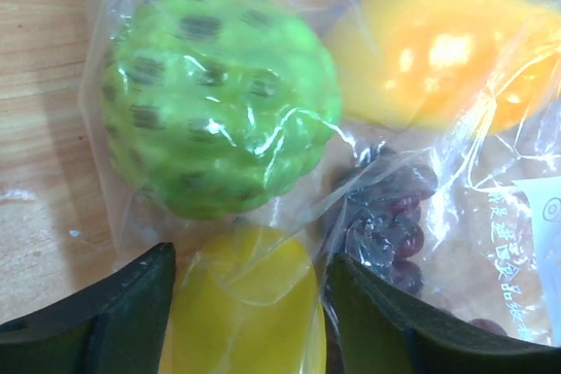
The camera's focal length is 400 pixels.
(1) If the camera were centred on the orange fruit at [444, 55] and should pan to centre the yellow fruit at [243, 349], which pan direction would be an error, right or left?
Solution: right
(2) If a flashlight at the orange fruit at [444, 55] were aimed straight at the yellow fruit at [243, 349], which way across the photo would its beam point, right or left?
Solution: left
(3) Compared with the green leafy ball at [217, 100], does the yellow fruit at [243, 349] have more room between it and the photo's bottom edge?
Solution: no
